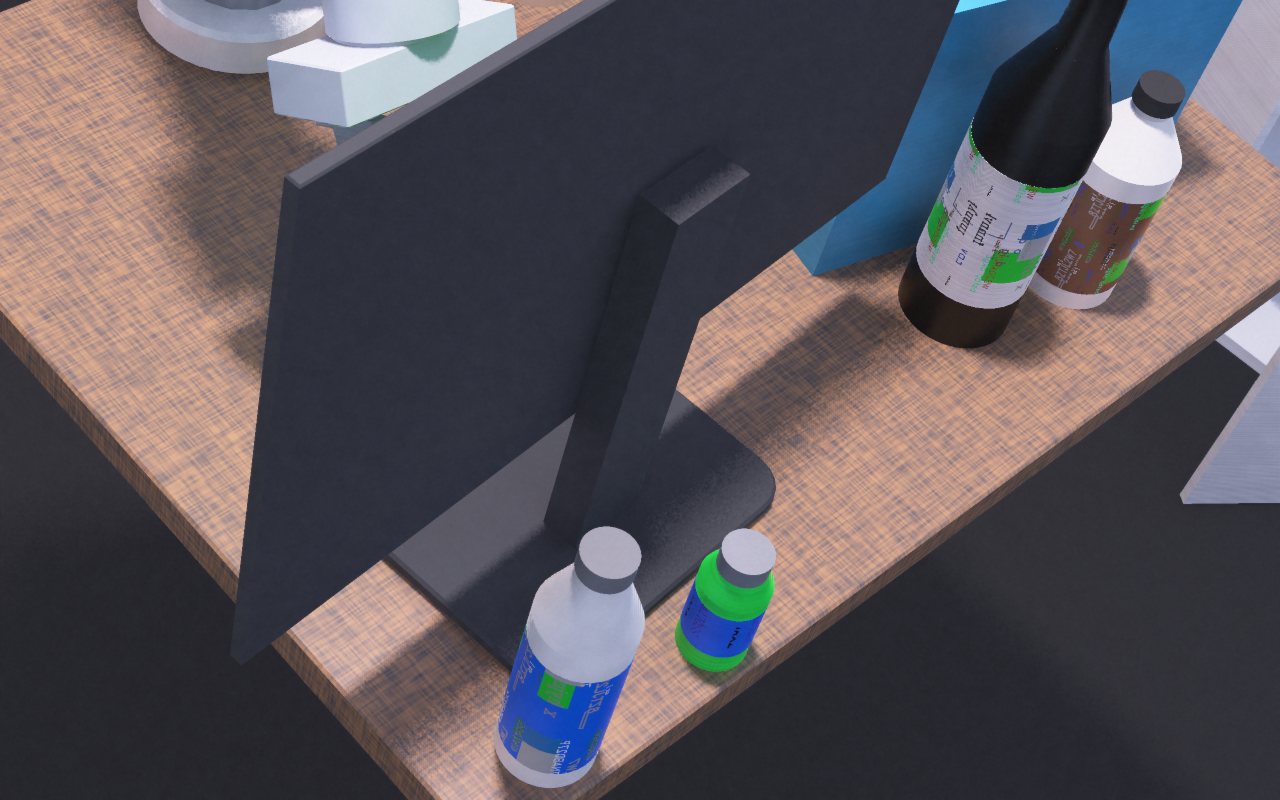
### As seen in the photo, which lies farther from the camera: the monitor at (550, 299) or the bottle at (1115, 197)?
the bottle

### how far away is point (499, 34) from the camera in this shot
1.2 m

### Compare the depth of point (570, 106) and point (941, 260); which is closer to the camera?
point (570, 106)

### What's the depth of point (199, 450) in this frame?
1.2 m

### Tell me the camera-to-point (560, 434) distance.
1.3 m

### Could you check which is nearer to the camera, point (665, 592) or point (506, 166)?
point (506, 166)

